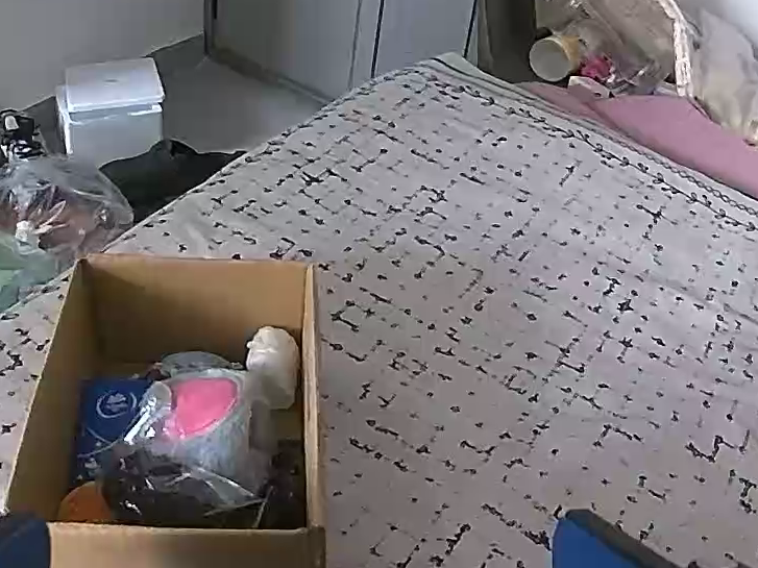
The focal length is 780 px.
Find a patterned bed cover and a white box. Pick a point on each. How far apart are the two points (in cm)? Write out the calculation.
Patterned bed cover: pixel (559, 320), depth ≈ 59.2 cm
White box: pixel (106, 104), depth ≈ 140.8 cm
Difference across the image ≈ 72.0 cm
Depth difference = 140.8 - 59.2 = 81.6 cm
Distance = sqrt(difference across the image^2 + depth difference^2) = sqrt(72.0^2 + 81.6^2) = 108.8 cm
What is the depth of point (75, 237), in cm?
127.0
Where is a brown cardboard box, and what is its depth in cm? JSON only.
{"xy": [130, 311], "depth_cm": 50.4}
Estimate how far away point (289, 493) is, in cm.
40.7
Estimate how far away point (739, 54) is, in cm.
90.3
